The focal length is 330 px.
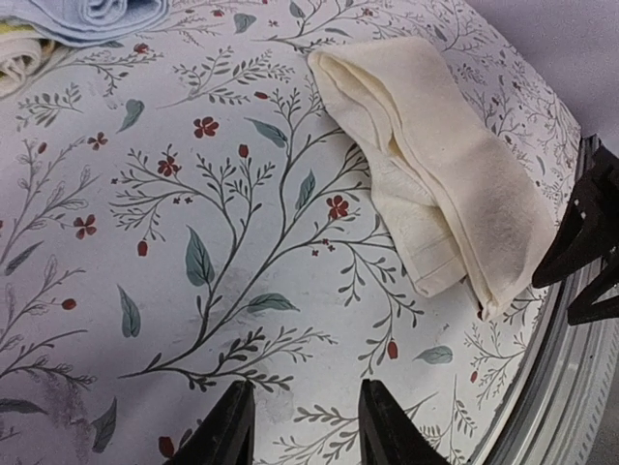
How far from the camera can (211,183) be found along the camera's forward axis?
18.0cm

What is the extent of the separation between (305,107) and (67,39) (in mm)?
186

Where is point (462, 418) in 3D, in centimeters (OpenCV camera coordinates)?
(10.2, 12.4, 17.4)

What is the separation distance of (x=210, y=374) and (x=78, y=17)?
0.253 metres

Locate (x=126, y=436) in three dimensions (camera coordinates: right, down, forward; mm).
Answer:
(-86, 100, 120)

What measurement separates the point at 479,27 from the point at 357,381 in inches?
20.75

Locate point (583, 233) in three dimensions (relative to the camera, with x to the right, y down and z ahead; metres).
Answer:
(0.164, 0.004, 0.147)

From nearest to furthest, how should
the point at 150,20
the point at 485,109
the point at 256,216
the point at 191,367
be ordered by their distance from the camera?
1. the point at 191,367
2. the point at 256,216
3. the point at 150,20
4. the point at 485,109

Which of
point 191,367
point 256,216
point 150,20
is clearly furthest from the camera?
point 150,20

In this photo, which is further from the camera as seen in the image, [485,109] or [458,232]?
[485,109]

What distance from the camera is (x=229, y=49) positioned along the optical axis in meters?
0.223

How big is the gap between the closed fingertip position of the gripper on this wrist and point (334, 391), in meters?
0.075

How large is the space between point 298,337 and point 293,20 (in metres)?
0.261

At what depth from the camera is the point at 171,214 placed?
0.547 feet

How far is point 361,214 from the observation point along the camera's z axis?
20.3cm

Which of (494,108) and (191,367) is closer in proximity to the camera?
(191,367)

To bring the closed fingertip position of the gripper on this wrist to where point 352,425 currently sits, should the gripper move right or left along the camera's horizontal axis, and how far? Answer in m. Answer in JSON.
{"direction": "right", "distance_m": 0.024}

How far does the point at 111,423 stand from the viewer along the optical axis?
120 mm

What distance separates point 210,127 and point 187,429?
17.1 cm

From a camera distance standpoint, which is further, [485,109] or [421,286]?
[485,109]

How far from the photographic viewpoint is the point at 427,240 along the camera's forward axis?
8.23 inches

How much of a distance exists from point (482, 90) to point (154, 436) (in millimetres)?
423

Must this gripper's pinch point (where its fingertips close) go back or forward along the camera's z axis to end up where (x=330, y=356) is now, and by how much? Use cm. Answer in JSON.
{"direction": "forward", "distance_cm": 7.2}

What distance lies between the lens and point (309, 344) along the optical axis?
0.542 ft

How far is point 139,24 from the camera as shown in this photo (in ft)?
0.660

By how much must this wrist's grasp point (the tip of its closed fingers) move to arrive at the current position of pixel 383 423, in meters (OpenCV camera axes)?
(0.018, -0.004, -0.025)

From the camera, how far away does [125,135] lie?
173 millimetres
